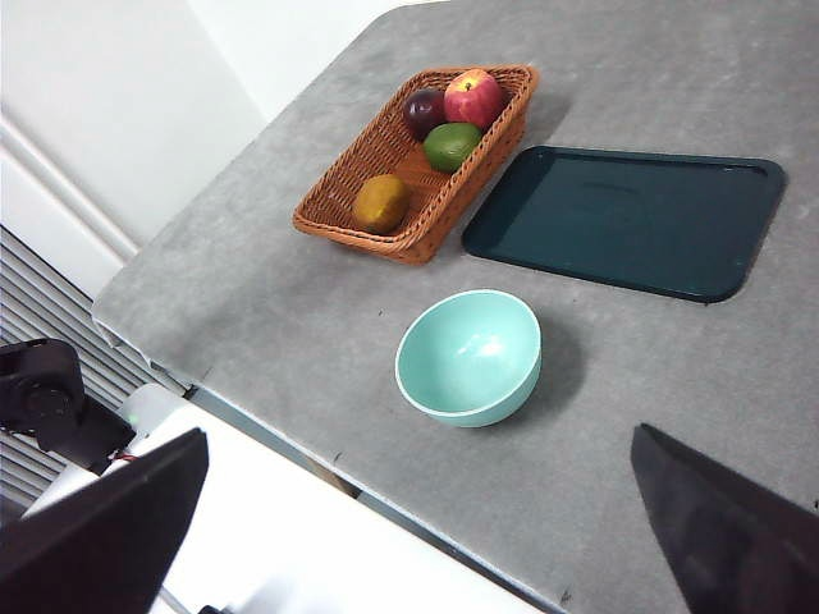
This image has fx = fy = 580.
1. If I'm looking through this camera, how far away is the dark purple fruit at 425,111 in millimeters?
692 millimetres
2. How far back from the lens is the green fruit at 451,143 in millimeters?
639 millimetres
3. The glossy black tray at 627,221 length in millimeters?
272 millimetres
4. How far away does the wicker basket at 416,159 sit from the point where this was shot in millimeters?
731 millimetres
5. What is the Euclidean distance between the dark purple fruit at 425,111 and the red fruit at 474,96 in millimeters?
70 millimetres
